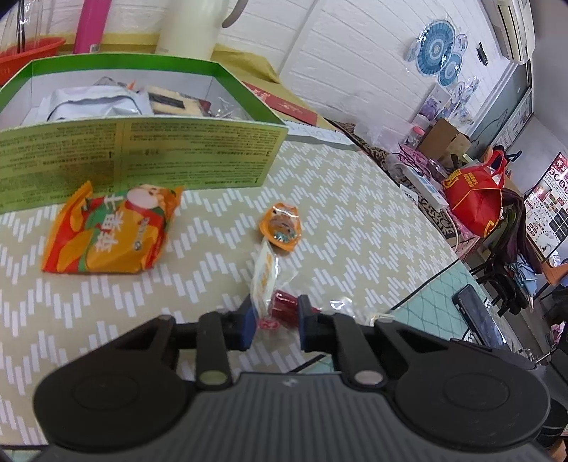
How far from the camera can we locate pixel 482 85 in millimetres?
1276

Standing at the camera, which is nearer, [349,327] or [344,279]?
[349,327]

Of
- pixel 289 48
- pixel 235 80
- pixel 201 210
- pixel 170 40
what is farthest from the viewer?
pixel 289 48

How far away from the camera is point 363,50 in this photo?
0.741m

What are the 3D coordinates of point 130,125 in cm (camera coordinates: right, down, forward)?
(-10.6, -7.3, 13.9)

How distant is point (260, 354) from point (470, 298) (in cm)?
30.4

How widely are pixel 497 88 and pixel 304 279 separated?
232.8cm

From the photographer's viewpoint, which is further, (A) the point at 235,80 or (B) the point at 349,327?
(A) the point at 235,80

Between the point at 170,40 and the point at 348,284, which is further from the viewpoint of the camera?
the point at 170,40

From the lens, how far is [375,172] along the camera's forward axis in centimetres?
44.9

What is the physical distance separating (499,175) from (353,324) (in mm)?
1070

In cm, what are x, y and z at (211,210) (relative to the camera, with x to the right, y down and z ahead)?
(-6.8, -2.1, 21.1)

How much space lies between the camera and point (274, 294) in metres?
0.165

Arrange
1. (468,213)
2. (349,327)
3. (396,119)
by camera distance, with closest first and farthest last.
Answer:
(349,327), (468,213), (396,119)

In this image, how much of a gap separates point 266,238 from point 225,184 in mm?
79

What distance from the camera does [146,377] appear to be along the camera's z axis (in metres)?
0.053

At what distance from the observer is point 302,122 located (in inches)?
18.52

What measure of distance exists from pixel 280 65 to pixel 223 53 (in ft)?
0.653

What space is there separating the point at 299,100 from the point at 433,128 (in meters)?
1.089

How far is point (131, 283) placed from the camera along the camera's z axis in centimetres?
13.9

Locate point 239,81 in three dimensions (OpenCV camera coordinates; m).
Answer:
(-0.064, -0.185, 0.274)

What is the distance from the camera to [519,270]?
1133 millimetres

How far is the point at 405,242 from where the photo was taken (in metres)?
0.323
